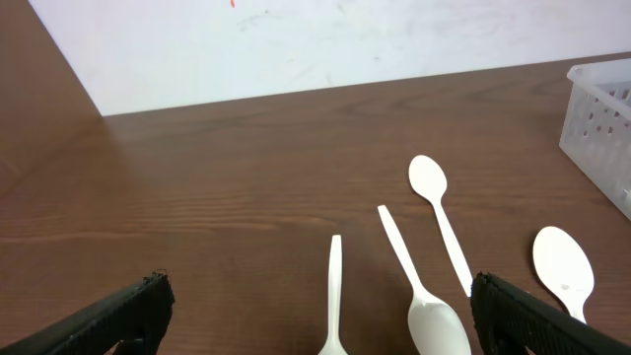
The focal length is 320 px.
Is the white handle at <458, 261> still farther away than 9 cm along the line the tool tip is pointing? Reply YES or NO.
YES

quick check: the container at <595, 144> left or right of the tool tip
right

gripper has to go right for the white handle at <458, 261>? Reply YES or NO.
YES

How far apart are the fingertips and the white spoon at <428, 180>? In centimetres, please. Leave out the unit.
28.2

